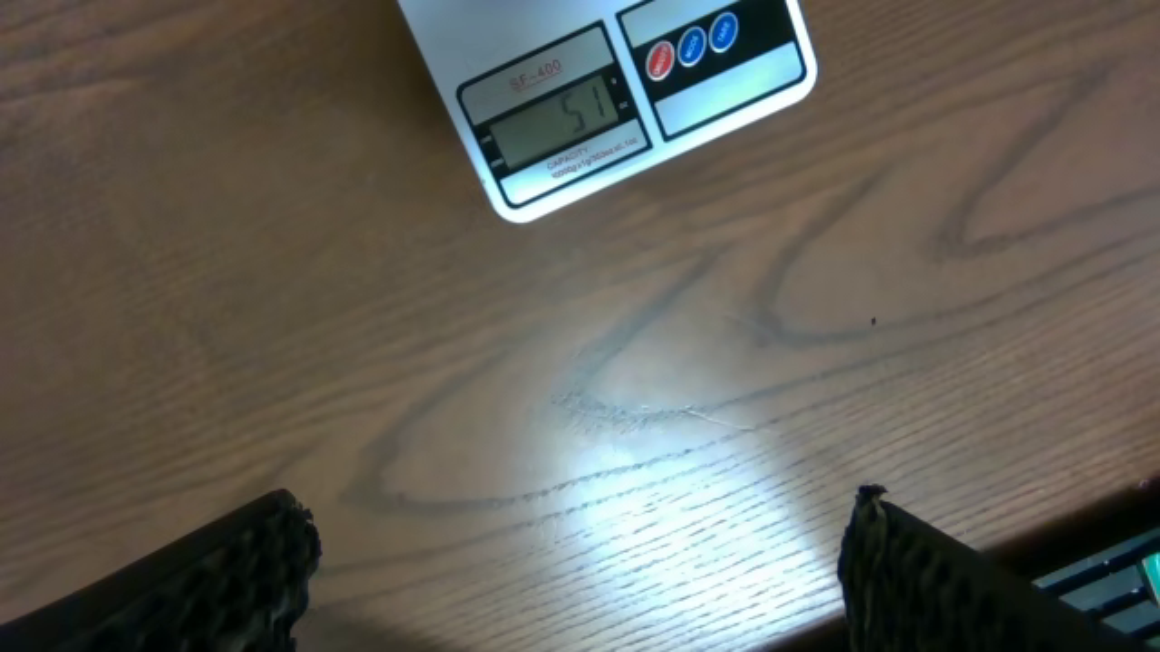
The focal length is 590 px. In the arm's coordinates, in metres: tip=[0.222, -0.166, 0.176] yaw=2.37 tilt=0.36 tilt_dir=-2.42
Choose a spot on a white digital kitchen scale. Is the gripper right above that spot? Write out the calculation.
White digital kitchen scale: at (589, 84)
Spot straight below the gripper: (571, 360)
Error right in the picture ~ 0.007 m
Error up in the picture ~ 0.121 m
Picture right, in the arm's axes = (cos(yaw), sin(yaw)) = (cos(2.37), sin(2.37)) = (-0.717, 0.697)
Picture up, in the arm's axes = (-sin(yaw), cos(yaw)) = (-0.697, -0.717)
Move = error right * picture right + error up * picture up = 0.007 * (-0.717, 0.697) + 0.121 * (-0.697, -0.717) = (-0.089, -0.082) m
Target = tip + move = (0.222, -0.166) + (-0.089, -0.082) = (0.133, -0.248) m
Length of the move = sqrt((-0.089)**2 + (-0.082)**2) = 0.121 m
Lined up (within 0.02 m)? 0.121 >= 0.02, so no
